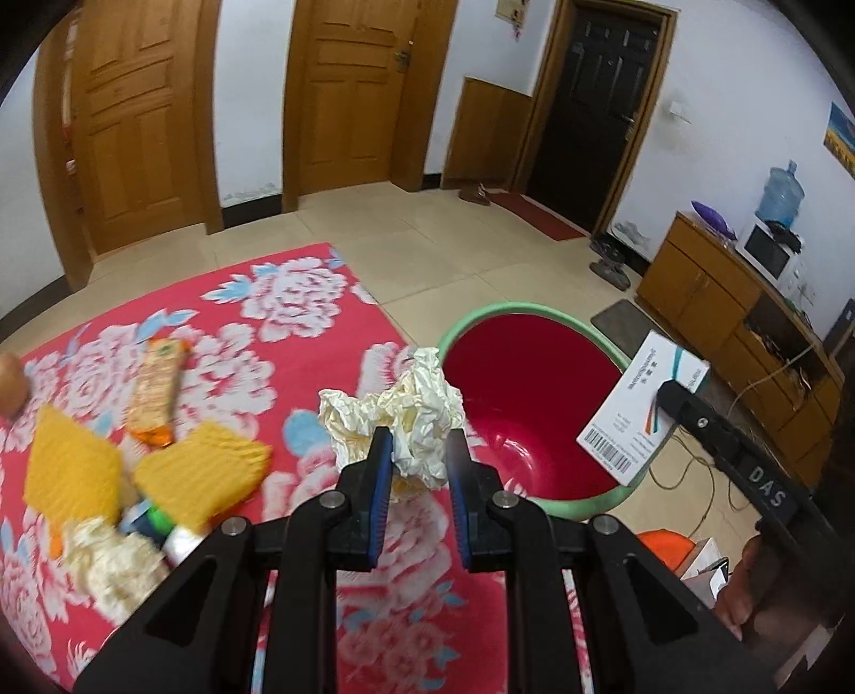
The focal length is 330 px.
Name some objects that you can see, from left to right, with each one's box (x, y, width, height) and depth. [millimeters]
1. orange snack package: [127, 339, 63, 108]; 185 mm
2. yellow sponge cloth: [134, 422, 137, 111]; 142 mm
3. red plastic basin: [440, 304, 191, 214]; 432 mm
4. red doormat: [489, 193, 95, 48]; 2157 mm
5. black shoe: [589, 258, 42, 33]; 1681 mm
6. black shoe: [589, 234, 37, 31]; 1926 mm
7. wooden cabinet: [638, 242, 67, 84]; 1320 mm

